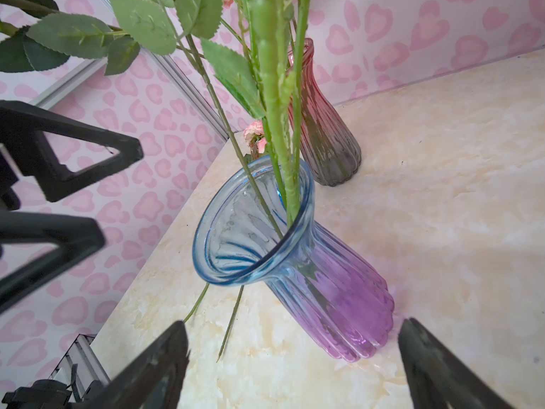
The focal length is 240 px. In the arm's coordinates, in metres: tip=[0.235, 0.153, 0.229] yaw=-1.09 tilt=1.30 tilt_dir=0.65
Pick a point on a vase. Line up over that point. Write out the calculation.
Vase: at (341, 296)
Spot straight below the gripper: (409, 400)
Offset right in the image ≈ -0.015 m
Offset up in the image ≈ 0.056 m
Image right, in the arm's axes = (cos(yaw), sin(yaw)) = (cos(-1.09), sin(-1.09)) = (0.462, -0.887)
Image up, in the arm's axes = (-sin(yaw), cos(yaw)) = (0.887, 0.462)
Move = offset right · image right + offset up · image up = -0.015 · (0.462, -0.887) + 0.056 · (0.887, 0.462) = (0.043, 0.039) m
Target = tip + move = (0.235, 0.153) + (0.043, 0.039) = (0.278, 0.192) m
Length of the move = √(0.043² + 0.039²) = 0.058 m
Lined up already (within 0.02 m)? 0.058 ≥ 0.02, so no
